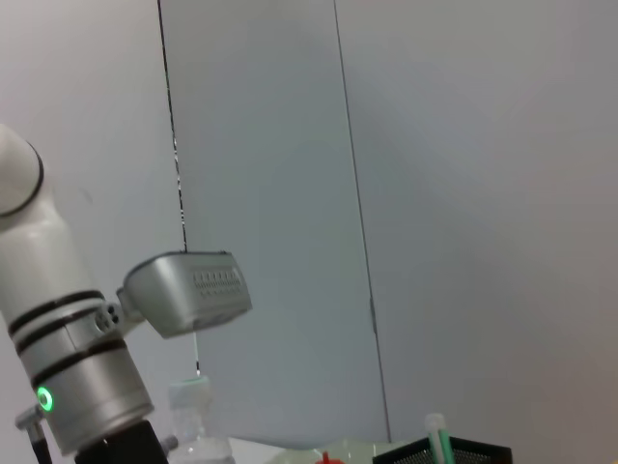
the depth at the surface at 12,448? (in cm) Round it. Answer: Close to 83 cm.
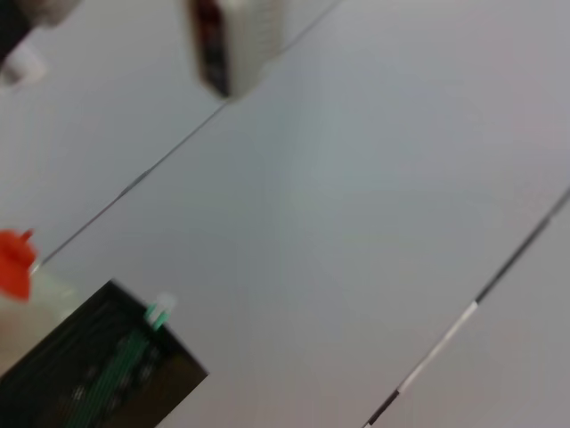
the depth at the surface at 94,307? (in cm) Round it. Answer: Close to 35 cm.
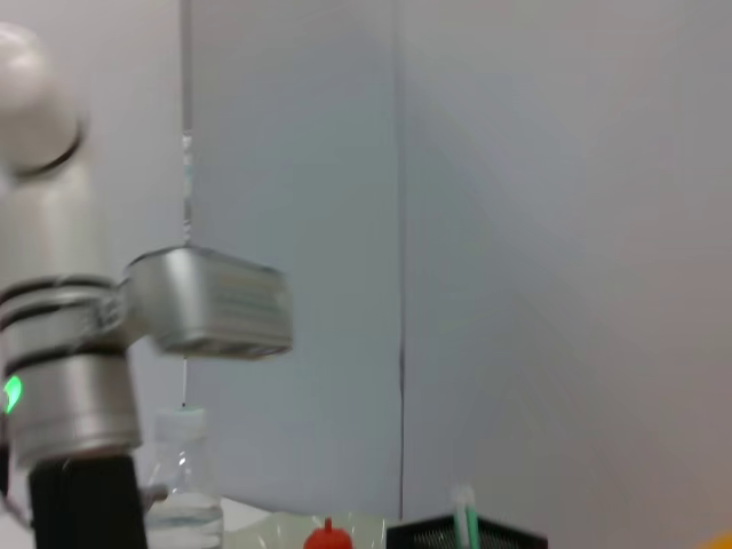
the depth at the surface at 691,47? (in cm) Round it. Answer: Close to 55 cm.
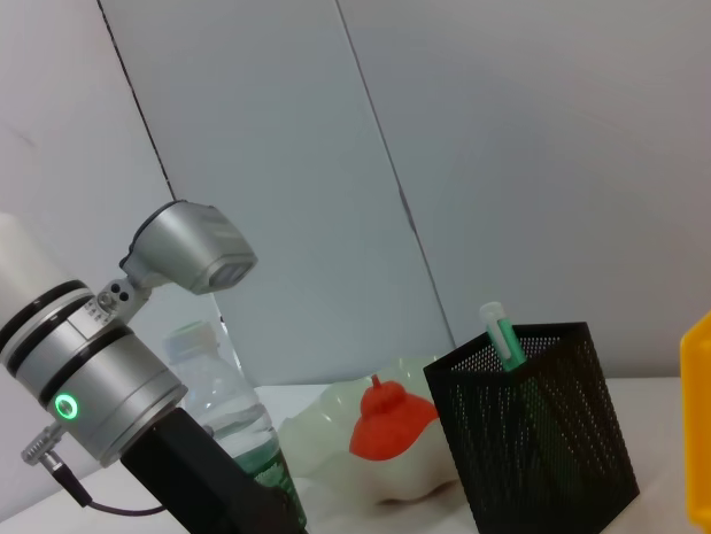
the depth at the surface at 373,90? (in cm) Round it. Answer: Close to 71 cm.
